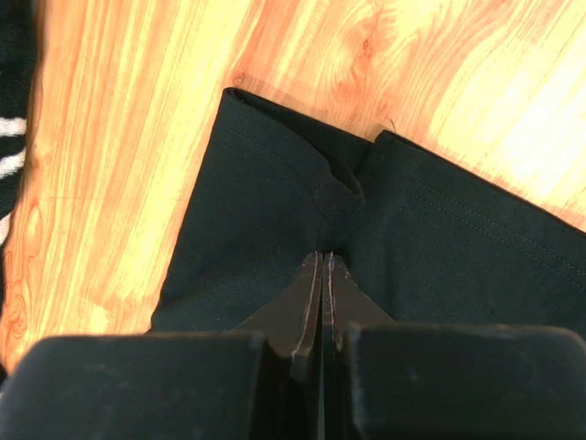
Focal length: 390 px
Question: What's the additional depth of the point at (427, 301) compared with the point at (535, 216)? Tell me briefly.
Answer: Something like 0.03 m.

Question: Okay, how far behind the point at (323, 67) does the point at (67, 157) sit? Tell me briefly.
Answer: 0.07 m farther.

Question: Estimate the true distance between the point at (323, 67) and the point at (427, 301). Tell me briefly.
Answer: Approximately 0.14 m.

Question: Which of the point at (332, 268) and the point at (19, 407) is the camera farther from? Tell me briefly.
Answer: The farther one is the point at (332, 268).

